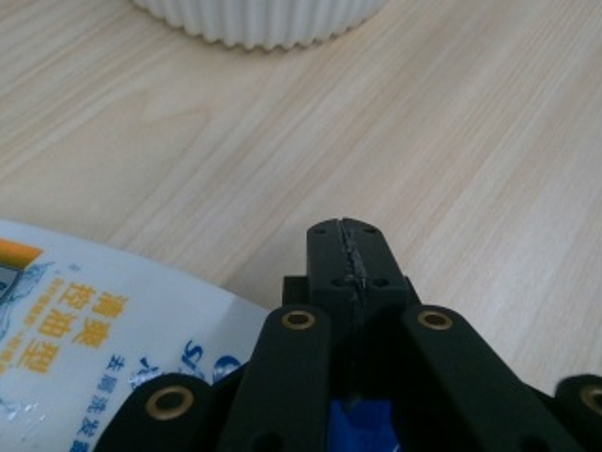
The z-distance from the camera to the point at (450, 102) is 15.9 cm.
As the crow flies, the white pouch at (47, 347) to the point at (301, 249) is 7.6 cm.
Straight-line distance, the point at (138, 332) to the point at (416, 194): 9.9 cm.
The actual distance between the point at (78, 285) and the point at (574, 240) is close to 16.4 cm.
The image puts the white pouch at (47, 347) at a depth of 11.0 cm.
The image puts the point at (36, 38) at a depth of 14.8 cm.
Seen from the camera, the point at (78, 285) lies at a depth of 11.8 cm.
